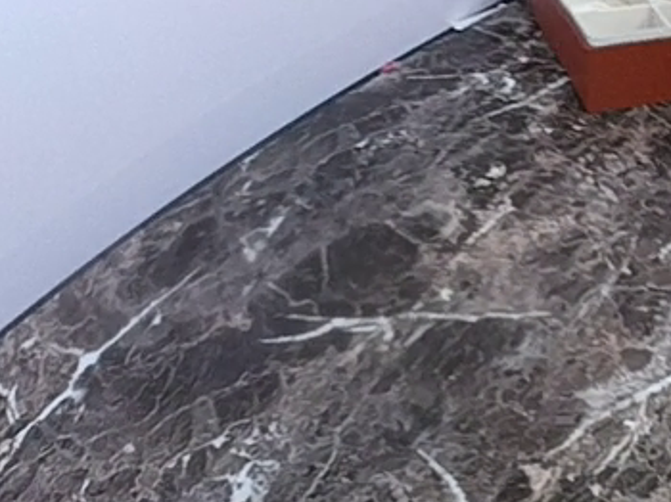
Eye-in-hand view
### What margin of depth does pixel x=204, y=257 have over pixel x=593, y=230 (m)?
around 0.080 metres

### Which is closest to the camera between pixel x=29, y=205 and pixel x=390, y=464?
pixel x=390, y=464

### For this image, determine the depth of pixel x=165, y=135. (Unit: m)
around 0.514 metres

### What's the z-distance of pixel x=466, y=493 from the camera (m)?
around 0.298 metres

